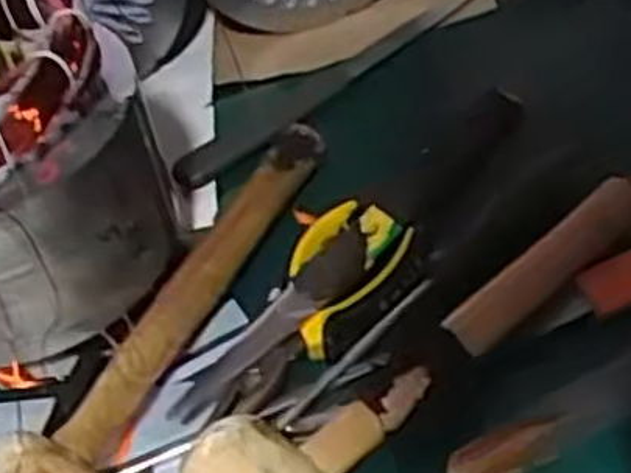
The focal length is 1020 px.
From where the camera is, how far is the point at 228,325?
532mm

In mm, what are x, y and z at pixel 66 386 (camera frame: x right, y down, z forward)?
(-119, 72, 501)

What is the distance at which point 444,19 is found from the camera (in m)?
0.666

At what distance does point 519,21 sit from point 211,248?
0.894 feet

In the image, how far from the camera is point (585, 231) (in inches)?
19.17

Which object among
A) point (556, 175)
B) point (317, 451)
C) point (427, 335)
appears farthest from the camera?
point (556, 175)

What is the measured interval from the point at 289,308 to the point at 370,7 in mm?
288

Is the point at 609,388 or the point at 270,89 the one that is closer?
the point at 609,388

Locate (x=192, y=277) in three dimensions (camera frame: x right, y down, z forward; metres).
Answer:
(-0.059, 0.020, 0.499)

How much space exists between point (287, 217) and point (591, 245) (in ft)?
0.509

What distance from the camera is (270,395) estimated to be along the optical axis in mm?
470

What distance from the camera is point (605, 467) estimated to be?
0.424m

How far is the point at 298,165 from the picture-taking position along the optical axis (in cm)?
55.1

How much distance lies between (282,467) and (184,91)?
319 millimetres

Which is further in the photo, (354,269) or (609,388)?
(354,269)

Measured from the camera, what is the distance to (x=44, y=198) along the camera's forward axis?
422mm

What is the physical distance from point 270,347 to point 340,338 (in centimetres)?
3.3

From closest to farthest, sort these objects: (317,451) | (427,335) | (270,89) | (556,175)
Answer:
(317,451)
(427,335)
(556,175)
(270,89)

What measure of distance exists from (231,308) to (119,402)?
0.306ft

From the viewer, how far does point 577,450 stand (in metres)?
0.425

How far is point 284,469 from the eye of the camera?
0.400 metres

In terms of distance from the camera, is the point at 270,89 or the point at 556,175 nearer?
the point at 556,175

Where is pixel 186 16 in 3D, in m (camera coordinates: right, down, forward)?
(-0.082, -0.140, 0.649)
